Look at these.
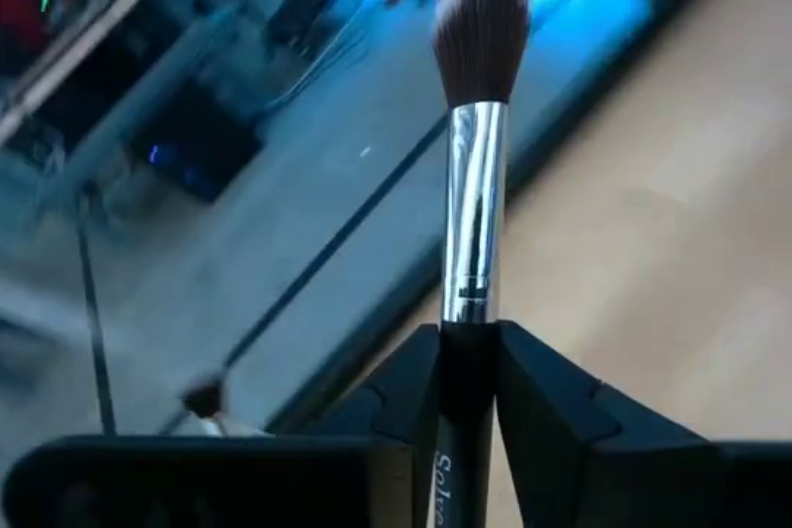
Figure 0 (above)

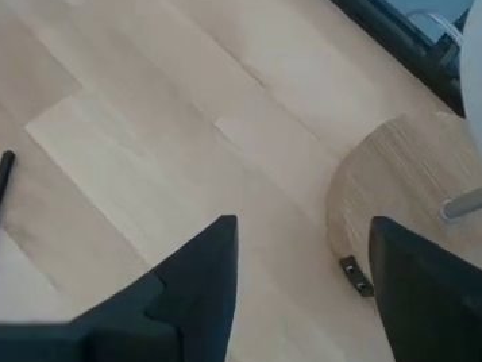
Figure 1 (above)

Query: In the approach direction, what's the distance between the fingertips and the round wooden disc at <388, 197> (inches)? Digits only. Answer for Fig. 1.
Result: 6.0
